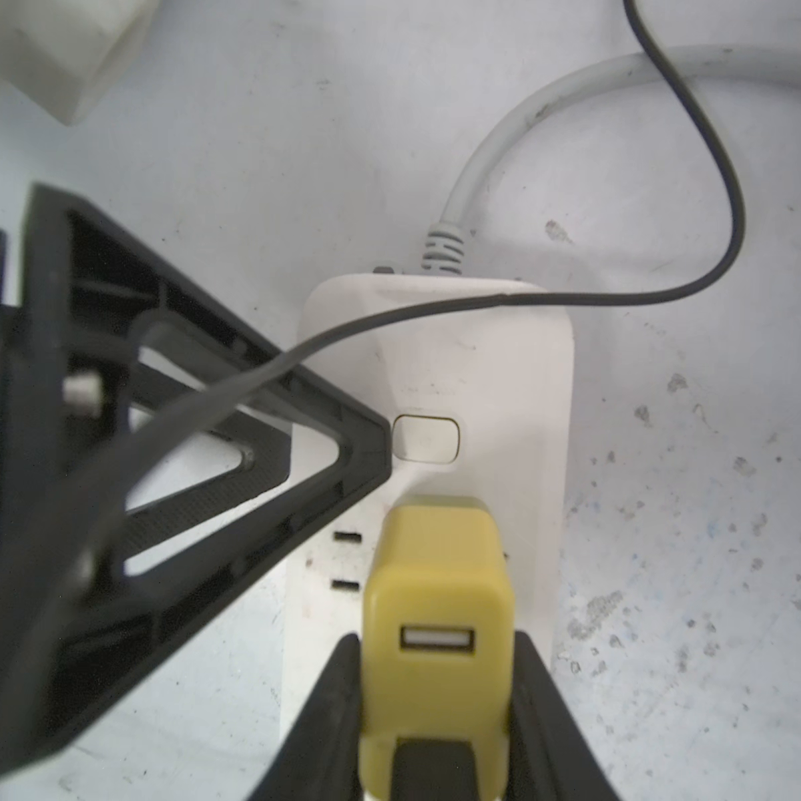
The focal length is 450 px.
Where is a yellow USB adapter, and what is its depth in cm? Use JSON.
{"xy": [434, 576], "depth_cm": 7.4}
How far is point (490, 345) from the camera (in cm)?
11.5
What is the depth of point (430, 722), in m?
0.073
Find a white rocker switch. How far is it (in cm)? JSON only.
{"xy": [426, 439], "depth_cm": 11.6}
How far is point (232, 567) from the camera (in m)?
0.075
